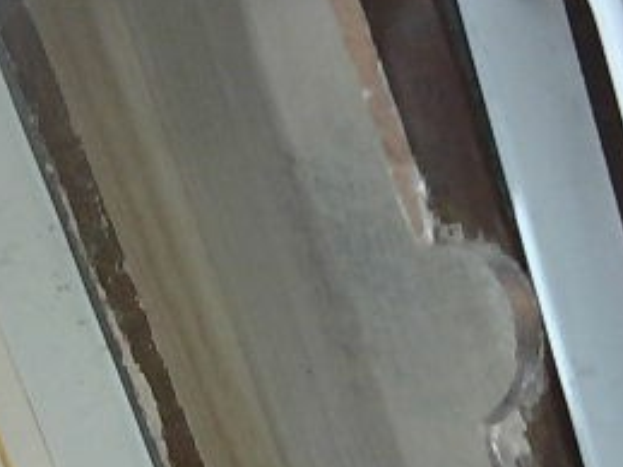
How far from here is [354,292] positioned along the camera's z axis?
0.372 metres

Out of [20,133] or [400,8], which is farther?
[20,133]

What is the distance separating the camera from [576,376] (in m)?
0.232

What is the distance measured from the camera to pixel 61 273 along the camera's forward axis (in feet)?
1.097

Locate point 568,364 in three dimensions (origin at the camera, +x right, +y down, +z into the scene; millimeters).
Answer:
(54, 27, 232)

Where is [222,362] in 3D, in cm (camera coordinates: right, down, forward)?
(-3.2, 4.7, 41.3)

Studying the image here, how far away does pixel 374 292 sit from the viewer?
0.364m

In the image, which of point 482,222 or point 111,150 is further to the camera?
point 111,150

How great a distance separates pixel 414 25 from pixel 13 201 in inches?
6.02

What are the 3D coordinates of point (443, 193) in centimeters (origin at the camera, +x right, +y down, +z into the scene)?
(2.7, -0.8, 22.5)

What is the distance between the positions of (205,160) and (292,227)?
0.127 feet

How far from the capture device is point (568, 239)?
0.233 m

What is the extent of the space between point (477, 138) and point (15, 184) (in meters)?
0.156

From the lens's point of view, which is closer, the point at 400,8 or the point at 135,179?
the point at 400,8

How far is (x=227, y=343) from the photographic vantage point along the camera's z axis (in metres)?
0.416

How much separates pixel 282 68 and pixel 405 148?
0.479ft

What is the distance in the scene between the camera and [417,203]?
22.5cm

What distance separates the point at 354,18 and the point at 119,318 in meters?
0.147

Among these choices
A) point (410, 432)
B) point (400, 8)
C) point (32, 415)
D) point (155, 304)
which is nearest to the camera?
point (400, 8)

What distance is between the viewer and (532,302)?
235 mm

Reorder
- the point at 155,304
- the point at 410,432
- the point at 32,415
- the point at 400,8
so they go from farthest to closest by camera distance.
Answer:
the point at 410,432, the point at 155,304, the point at 32,415, the point at 400,8

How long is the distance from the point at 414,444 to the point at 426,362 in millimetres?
36

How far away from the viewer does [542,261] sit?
0.754 feet
